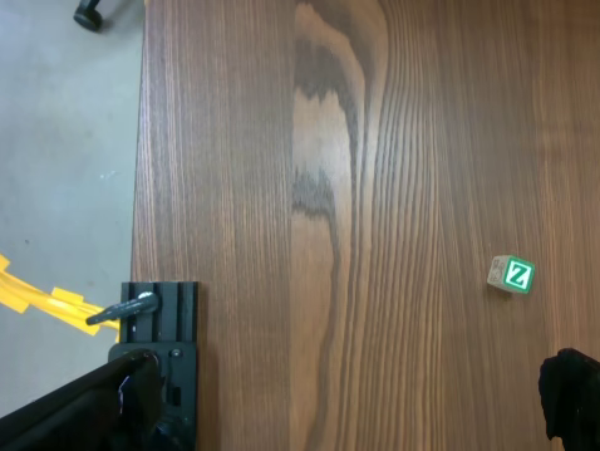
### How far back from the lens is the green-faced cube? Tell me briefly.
Approximately 398 millimeters.

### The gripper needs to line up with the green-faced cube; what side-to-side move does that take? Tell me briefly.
Something like 151 millimeters right.

